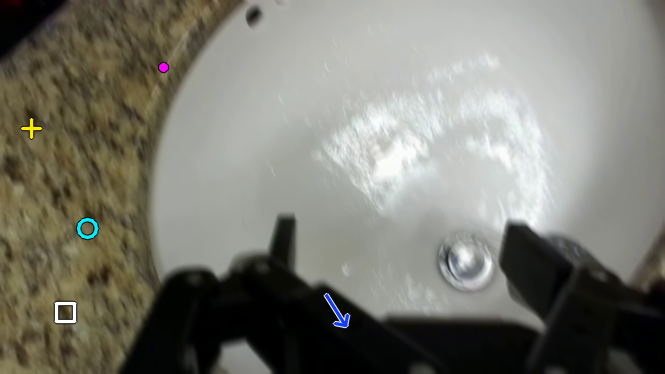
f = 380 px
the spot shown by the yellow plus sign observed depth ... 301 mm
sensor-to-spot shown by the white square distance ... 280 mm
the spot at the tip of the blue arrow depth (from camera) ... 84 mm
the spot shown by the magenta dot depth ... 291 mm
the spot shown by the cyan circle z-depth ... 286 mm
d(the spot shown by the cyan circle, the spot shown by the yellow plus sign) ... 95 mm
